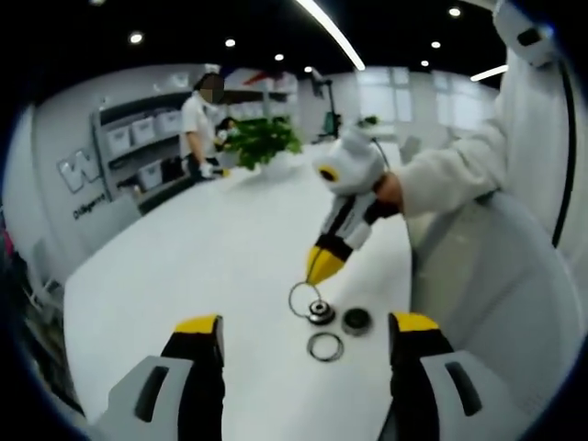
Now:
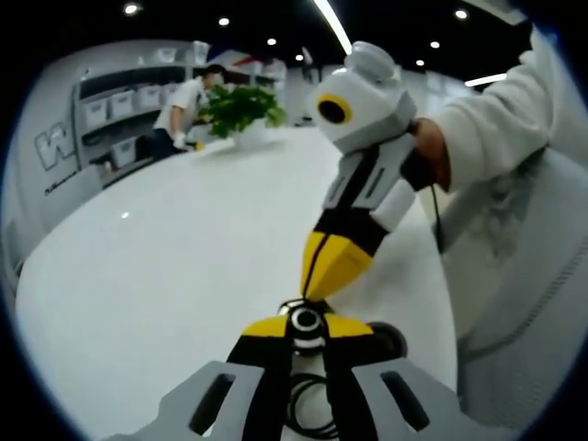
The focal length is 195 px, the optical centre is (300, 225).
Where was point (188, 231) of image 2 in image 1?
[246, 257]
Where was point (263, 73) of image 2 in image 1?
[275, 88]
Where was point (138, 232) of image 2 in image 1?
[203, 258]
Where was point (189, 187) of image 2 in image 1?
[234, 219]
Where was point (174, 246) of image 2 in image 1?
[238, 267]
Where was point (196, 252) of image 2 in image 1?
[256, 270]
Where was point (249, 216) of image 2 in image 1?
[286, 244]
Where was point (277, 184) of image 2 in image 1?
[303, 216]
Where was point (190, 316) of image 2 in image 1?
[261, 307]
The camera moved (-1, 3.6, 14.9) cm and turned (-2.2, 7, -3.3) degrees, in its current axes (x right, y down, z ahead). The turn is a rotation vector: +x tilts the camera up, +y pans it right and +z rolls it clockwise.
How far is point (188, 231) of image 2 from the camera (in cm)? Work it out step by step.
In image 1: (246, 257)
Lens distortion: too large to triangulate
Estimated depth ≈ 25.1 cm
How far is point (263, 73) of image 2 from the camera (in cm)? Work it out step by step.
In image 1: (275, 88)
Lens distortion: too large to triangulate
Estimated depth ≈ 280.3 cm
